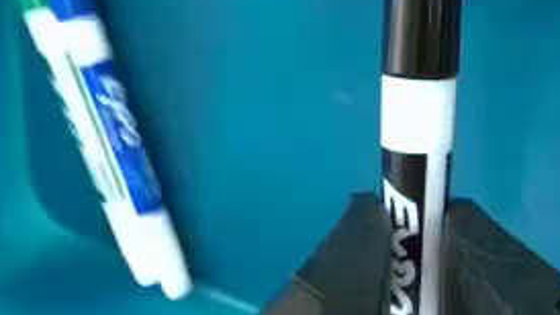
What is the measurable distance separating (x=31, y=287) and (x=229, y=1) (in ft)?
0.378

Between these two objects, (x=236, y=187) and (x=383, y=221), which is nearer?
(x=383, y=221)

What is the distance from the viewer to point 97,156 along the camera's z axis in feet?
0.652

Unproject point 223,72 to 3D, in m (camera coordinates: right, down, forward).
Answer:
(-0.015, -0.023, 0.181)

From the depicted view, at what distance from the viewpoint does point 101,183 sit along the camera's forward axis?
0.204 metres

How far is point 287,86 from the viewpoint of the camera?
173 mm

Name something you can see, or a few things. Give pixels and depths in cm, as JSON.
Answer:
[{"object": "blue-and-green marker", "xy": [82, 80], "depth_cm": 18.9}]

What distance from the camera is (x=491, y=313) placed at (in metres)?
0.071

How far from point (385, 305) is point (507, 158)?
0.292ft

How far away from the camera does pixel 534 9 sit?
0.135 meters

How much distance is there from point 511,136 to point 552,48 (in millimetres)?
23

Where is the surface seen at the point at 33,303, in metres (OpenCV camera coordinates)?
(-0.074, 0.044, 0.216)

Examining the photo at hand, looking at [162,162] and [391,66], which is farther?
[162,162]

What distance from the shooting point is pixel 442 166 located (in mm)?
95

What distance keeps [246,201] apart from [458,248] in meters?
0.116

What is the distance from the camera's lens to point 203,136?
19.3cm

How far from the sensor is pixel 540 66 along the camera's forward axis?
0.457 feet
